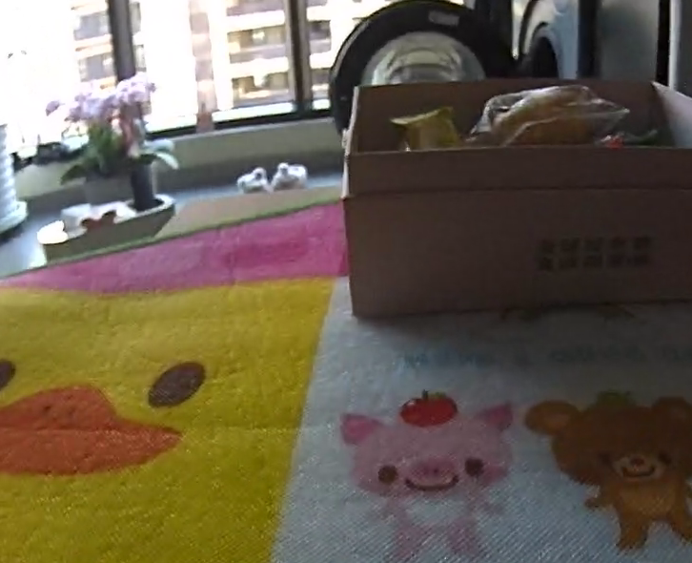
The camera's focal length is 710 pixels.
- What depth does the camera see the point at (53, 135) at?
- About 2.69 m from the camera.
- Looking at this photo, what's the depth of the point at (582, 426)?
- I'd estimate 0.21 m.
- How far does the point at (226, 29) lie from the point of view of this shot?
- About 2.65 m from the camera.
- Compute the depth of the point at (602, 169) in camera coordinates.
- 0.26 m.
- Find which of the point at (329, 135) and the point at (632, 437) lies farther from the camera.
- The point at (329, 135), by depth.
